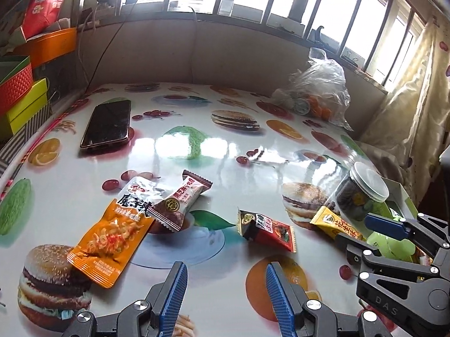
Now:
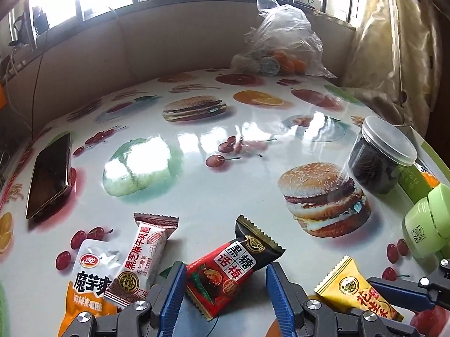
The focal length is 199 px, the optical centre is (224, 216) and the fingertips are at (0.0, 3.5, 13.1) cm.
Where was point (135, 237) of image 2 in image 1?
[183, 183]
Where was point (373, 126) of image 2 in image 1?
[359, 169]
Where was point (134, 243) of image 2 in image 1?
[182, 185]
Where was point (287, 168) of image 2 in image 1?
[290, 181]
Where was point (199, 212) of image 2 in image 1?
[224, 185]
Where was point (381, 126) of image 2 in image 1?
[366, 171]
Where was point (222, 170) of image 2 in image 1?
[246, 167]
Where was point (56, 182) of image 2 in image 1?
[116, 131]
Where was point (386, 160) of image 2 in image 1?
[363, 195]
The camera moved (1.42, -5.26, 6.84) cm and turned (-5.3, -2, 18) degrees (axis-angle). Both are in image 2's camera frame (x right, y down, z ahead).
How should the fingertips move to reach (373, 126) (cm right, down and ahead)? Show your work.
Same point in image 1: (359, 169)
Lens distortion: too large to triangulate
Estimated depth ≈ 13.9 cm
Right of the camera ≈ 14.6 cm
Down from the camera ≈ -8.9 cm
From the fingertips = (right, down, depth) − fingertips = (14.6, -8.9, 13.9) − (0.0, 3.5, 13.1) = (14.6, -12.4, 0.8) cm
Would the fingertips close on that exact spot? no
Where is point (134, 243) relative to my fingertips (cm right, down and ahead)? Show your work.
Same point in image 1: (182, 185)
Lens distortion: small
With the camera's turn undone = (182, 185) rotated by (5.3, 2, -18) degrees = (178, 180)
Shift in y = 180 − 243 = -63 px
Pixels from centre = 180 − 216 = -36 px
Depth = (focal length × move down − pixels from centre × move ahead) / shift = (199 × (-5.26) − (-36) × 6.84) / (-63) = (-1046.74 − (-246.24)) / (-63) = -800.5 / (-63) = 12.7 cm
Right of the camera ≈ -6.3 cm
Down from the camera ≈ 1.9 cm
From the fingertips = (right, down, depth) − fingertips = (-6.3, 1.9, 12.7) − (0.0, 3.5, 13.1) = (-6.3, -1.6, -0.4) cm
Would the fingertips close on that exact spot? no
